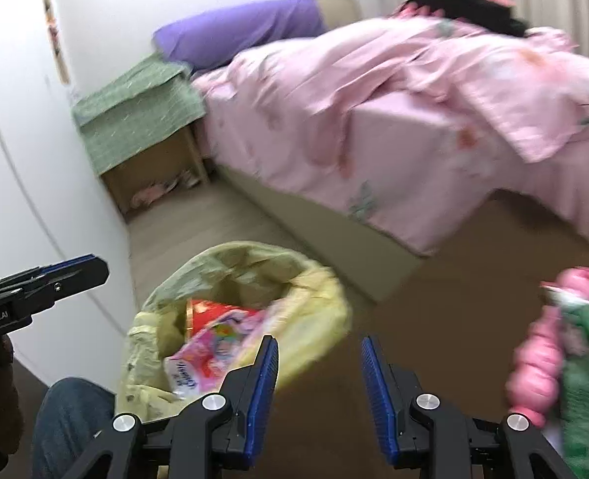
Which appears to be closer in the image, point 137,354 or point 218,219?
point 137,354

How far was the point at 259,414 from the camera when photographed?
2.97 inches

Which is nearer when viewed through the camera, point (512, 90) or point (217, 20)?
point (512, 90)

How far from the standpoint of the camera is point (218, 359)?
0.958 ft

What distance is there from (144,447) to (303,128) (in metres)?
0.58

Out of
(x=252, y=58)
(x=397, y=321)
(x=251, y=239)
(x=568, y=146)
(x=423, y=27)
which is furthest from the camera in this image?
(x=251, y=239)

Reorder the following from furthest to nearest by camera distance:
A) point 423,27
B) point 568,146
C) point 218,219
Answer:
point 218,219 → point 423,27 → point 568,146

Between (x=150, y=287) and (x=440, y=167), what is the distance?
3.797 ft

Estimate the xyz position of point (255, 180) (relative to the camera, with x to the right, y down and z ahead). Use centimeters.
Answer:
(-16.2, -24.5, 124.2)

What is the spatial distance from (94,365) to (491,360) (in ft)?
2.29

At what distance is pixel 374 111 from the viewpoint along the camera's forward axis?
0.49 metres

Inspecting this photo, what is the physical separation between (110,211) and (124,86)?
0.67m

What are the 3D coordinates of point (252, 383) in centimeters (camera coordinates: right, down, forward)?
(-1.3, 4.3, 8.5)

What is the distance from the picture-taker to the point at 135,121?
140.8 cm

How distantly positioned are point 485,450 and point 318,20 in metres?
2.42

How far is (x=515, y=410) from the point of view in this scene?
131 millimetres

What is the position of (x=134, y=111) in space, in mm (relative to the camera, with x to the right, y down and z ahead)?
(-866, -701, 1378)

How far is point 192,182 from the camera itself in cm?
187.4

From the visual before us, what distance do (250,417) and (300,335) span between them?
0.485 feet

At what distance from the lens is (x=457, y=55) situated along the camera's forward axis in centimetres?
34.4

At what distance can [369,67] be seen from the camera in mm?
501

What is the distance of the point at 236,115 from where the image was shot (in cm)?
110.4

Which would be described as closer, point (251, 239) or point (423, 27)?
point (423, 27)
